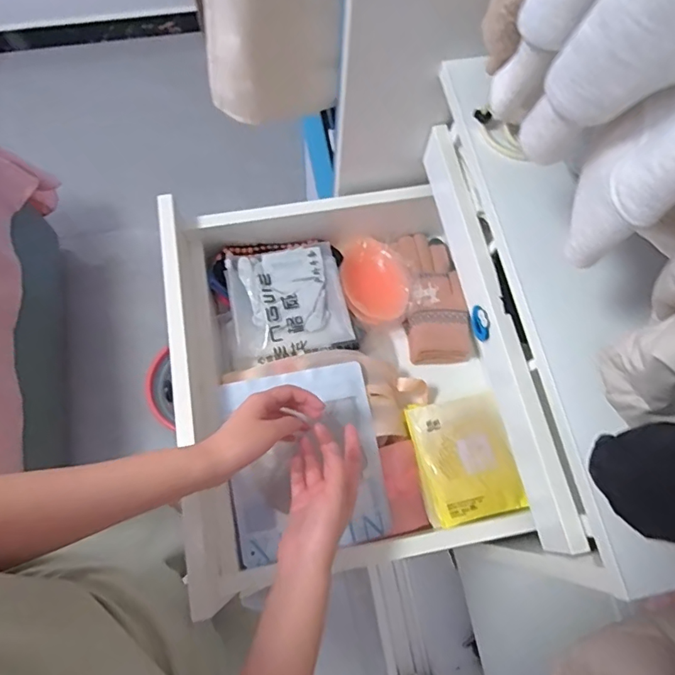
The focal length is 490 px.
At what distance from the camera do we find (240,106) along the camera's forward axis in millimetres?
552

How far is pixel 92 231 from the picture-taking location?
166.2cm

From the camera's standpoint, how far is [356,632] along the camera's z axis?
1250 millimetres

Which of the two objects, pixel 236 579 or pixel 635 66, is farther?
pixel 236 579

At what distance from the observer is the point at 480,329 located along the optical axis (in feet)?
1.743

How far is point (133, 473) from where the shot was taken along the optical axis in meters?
0.403

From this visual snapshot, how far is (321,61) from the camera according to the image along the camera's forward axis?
1.637 feet

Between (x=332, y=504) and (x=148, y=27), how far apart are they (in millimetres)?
2012

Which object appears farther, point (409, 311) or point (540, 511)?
point (409, 311)

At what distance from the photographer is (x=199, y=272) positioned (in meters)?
0.660

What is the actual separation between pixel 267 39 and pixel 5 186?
37.36 inches

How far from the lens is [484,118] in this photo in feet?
1.506

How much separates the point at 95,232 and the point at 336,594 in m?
1.363

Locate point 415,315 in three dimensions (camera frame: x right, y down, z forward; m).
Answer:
(0.109, -0.031, 0.695)

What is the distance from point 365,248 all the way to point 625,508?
19.50 inches

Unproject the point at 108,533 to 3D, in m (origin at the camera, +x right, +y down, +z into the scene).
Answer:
(-0.250, 0.214, 0.538)

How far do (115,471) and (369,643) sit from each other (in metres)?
1.091

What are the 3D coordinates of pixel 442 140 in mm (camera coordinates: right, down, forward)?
(125, -234, 585)

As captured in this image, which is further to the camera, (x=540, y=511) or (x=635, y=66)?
(x=540, y=511)

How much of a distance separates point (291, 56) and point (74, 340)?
1358 millimetres

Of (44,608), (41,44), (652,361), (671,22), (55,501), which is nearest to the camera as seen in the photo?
(671,22)

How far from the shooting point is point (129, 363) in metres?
1.557

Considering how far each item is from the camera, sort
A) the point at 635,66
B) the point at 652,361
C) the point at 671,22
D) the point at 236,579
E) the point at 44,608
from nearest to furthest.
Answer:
the point at 671,22 → the point at 635,66 → the point at 652,361 → the point at 44,608 → the point at 236,579
